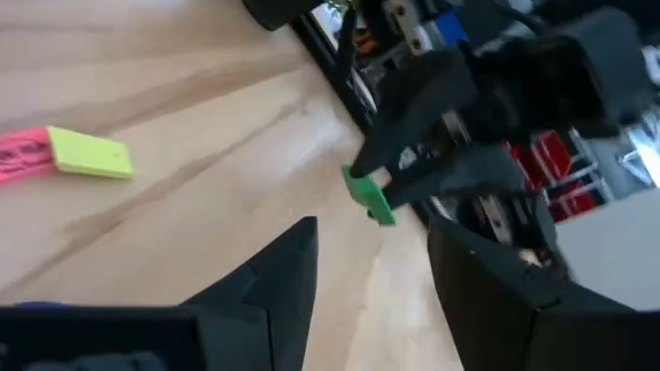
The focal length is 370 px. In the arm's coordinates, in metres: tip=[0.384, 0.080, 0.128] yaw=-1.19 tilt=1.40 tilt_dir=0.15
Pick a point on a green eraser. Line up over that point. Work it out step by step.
Green eraser: pixel (366, 193)
Going straight down, the gripper lands at: (109, 367)
Offset right in the picture: about 0.026 m
Offset up in the picture: about 0.052 m
Picture right, in the arm's axes = (cos(yaw), sin(yaw)) = (cos(-1.19), sin(-1.19)) = (0.372, -0.928)
Picture up, in the arm's axes = (-sin(yaw), cos(yaw)) = (0.928, 0.372)
Move = offset right * picture right + offset up * picture up = 0.026 * (0.372, -0.928) + 0.052 * (0.928, 0.372) = (0.058, -0.005) m
New position = tip + move = (0.384, 0.080) + (0.058, -0.005) = (0.442, 0.075) m
Length of the move = sqrt(0.058^2 + (-0.005)^2) = 0.058 m
Already lined up (within 0.02 m)? 0.058 >= 0.02, so no
